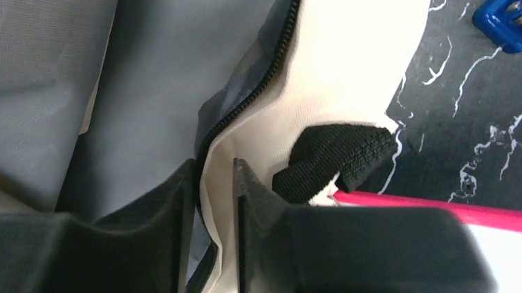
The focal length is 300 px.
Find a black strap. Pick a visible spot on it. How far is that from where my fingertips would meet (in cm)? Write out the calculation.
Where the fingertips would meet: pixel (213, 165), depth ≈ 14.9 cm
Black strap: pixel (348, 149), depth ≈ 12.6 cm
Ahead = object depth − fingertip depth = 12.6 − 14.9 = -2.3 cm
Right of the fingertips ≈ 5.8 cm
Down from the fingertips ≈ -0.9 cm
Total distance = √(ahead² + right² + down²) = √((-2.3)² + 5.8² + (-0.9)²) = 6.3 cm
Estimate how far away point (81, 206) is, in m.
0.21
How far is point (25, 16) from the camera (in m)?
0.12
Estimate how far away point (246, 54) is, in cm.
16.6
